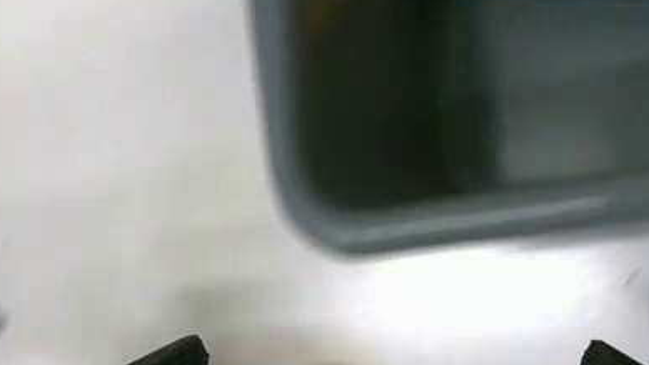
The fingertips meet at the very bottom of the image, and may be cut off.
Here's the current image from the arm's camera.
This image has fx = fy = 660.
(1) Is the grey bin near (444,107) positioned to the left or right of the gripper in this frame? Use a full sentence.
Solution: With the gripper as reference, the grey bin near (444,107) sits to the right.
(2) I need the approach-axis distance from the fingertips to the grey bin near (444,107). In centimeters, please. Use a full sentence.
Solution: In the pointing direction, the distance still to close between the jaws and the grey bin near (444,107) is 26.3 cm.
